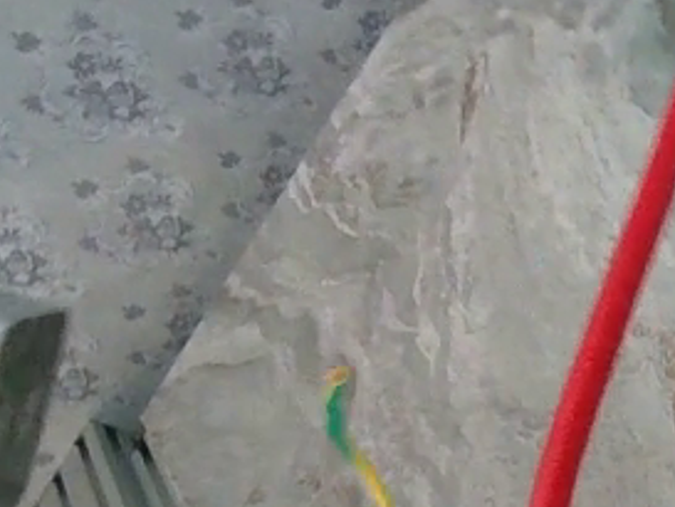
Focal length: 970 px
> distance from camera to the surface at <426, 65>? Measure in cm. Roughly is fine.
About 52 cm.
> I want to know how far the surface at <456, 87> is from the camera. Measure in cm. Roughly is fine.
About 49 cm.
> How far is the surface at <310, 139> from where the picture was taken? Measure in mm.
About 651 mm.
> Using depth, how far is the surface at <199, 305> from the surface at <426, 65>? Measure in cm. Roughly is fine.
About 24 cm.
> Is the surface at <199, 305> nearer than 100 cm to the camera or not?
Yes.
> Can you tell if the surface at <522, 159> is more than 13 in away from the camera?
Yes.
